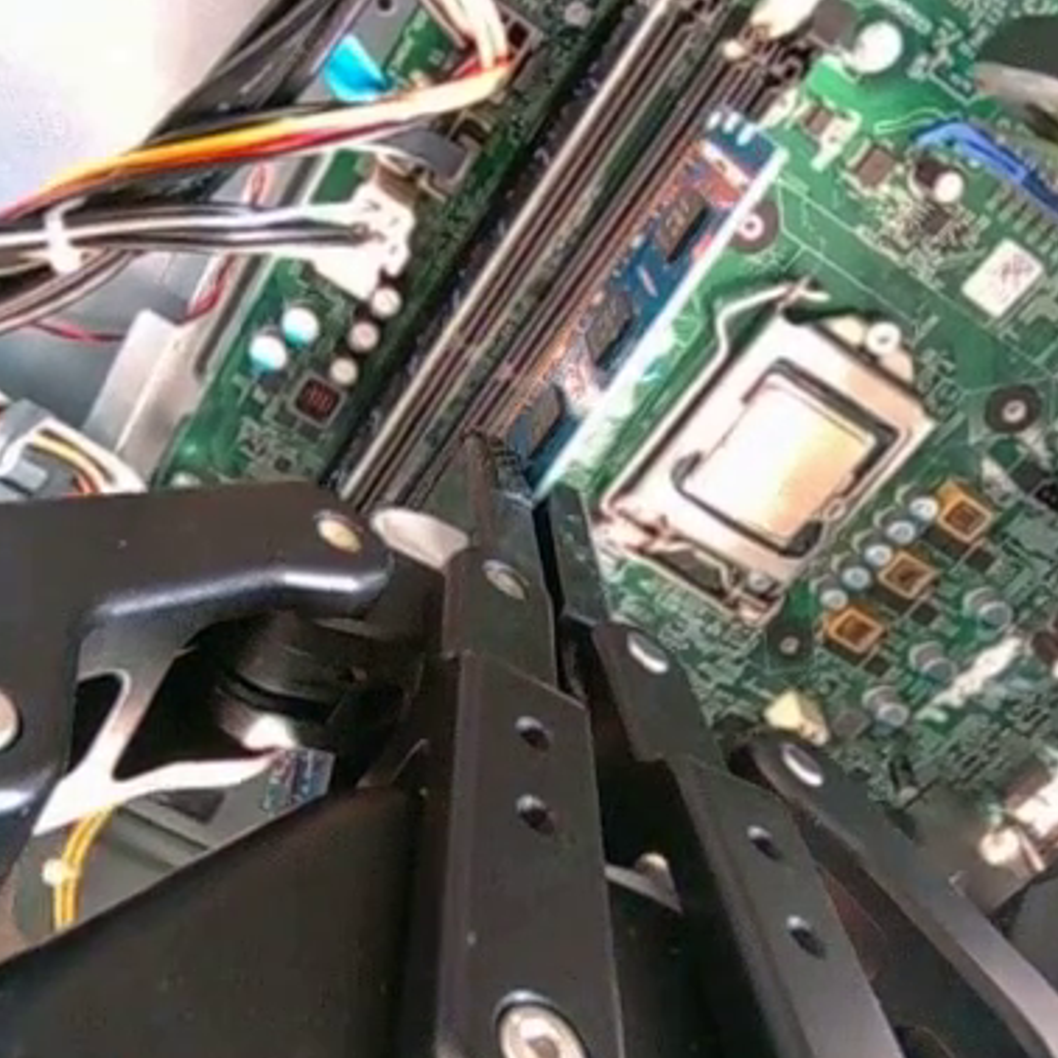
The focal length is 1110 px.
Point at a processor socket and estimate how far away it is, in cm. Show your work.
Location: (790, 435)
Endpoints: (667, 571), (883, 329)
Size in the image = sqrt((883 - 667)^2 + (571 - 329)^2) = 324 px
Real size: about 7.2 cm
Distance = focal length * real size / size in the image = 1110 * 7.2 / 324 = 24.7 cm
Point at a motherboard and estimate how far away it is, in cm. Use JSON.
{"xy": [871, 256], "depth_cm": 23.0}
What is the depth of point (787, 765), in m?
0.121
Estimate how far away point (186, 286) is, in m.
0.254
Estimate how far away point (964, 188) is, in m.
0.222
